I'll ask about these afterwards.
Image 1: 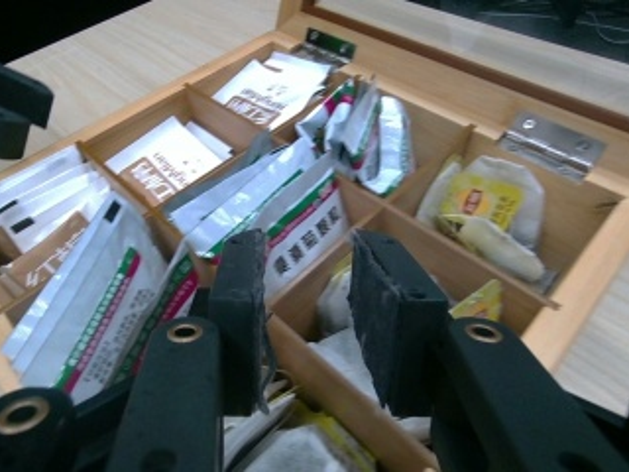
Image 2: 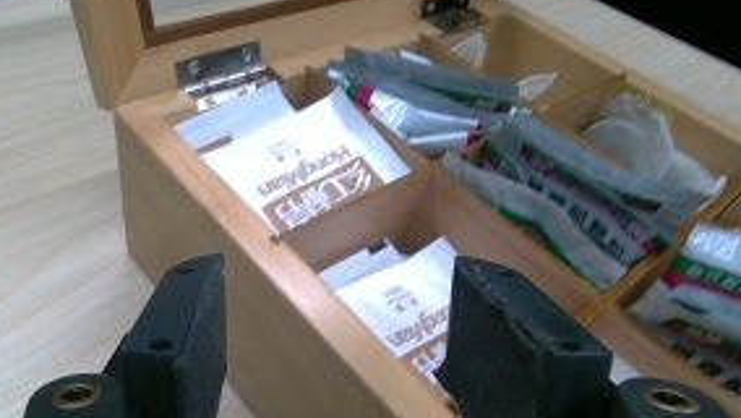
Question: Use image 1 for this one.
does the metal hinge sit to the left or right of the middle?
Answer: right

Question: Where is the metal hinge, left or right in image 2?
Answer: left

